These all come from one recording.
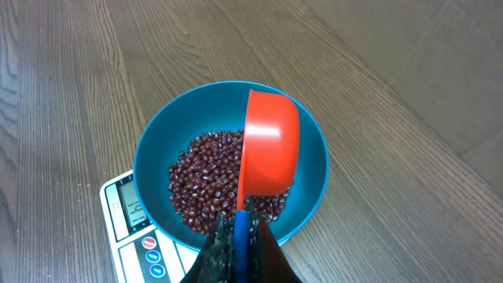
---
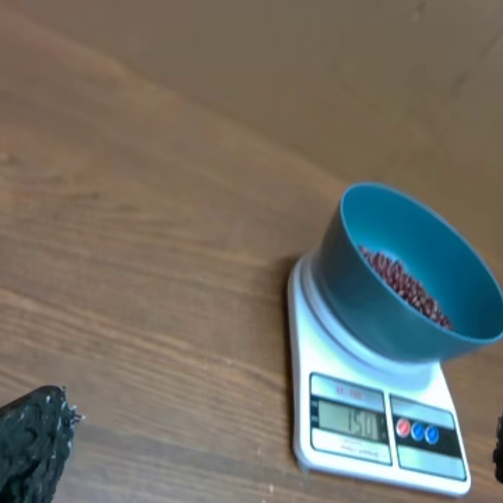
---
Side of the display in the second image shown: right.
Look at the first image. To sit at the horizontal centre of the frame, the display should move right.
